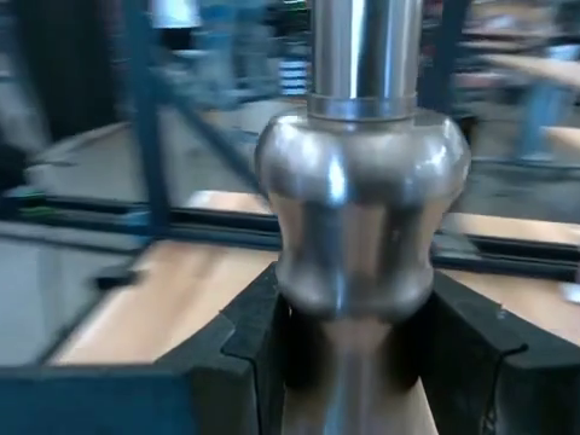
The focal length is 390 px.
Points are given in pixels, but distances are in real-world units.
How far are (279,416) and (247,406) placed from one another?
3.7 centimetres

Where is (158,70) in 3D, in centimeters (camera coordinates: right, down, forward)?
(-15.6, -17.5, 47.1)

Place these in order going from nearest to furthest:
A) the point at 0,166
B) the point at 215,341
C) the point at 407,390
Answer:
the point at 215,341 → the point at 407,390 → the point at 0,166

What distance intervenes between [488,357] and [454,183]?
0.030 m

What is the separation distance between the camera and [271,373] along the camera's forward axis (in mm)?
73

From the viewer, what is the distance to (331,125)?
0.226 feet

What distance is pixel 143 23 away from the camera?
0.449 meters

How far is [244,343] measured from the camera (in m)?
0.062

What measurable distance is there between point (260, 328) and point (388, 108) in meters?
0.044

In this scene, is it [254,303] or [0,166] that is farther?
[0,166]

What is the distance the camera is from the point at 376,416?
3.25 inches

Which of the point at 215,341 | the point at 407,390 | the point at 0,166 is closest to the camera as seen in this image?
the point at 215,341

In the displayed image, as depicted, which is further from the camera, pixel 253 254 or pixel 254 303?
pixel 253 254

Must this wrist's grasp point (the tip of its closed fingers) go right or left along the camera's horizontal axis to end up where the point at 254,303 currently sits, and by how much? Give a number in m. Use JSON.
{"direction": "left", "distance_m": 0.022}

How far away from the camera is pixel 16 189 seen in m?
0.526

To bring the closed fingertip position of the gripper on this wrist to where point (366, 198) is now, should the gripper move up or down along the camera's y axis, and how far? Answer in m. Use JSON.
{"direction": "up", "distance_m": 0.022}

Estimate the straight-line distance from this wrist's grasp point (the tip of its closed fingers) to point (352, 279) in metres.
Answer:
0.037

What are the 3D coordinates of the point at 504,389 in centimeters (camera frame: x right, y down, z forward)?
(3.2, 2.6, 5.7)

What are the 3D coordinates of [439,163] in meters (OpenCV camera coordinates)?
(0.026, -0.009, 0.067)

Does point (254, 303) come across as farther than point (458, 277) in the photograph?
No

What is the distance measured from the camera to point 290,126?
73mm

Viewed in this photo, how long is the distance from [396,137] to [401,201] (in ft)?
0.036

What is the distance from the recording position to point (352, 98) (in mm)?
67

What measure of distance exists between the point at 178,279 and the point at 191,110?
0.215 meters

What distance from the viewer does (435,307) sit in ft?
0.258

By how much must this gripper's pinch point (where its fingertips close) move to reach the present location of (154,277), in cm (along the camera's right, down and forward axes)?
(-19.0, 5.9, 40.4)

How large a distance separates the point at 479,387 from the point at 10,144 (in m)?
0.589
